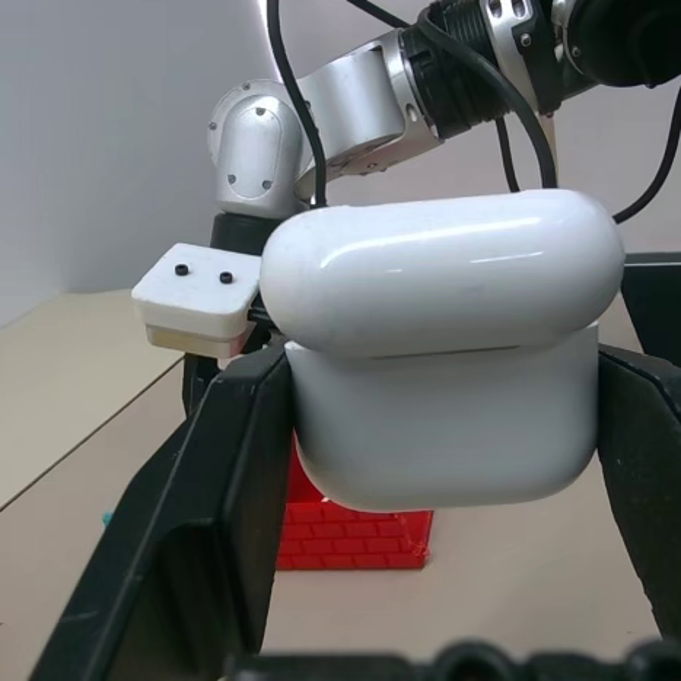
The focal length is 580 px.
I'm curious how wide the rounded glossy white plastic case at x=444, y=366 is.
about 0.048 metres

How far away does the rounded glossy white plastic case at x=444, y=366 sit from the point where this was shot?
about 0.088 metres

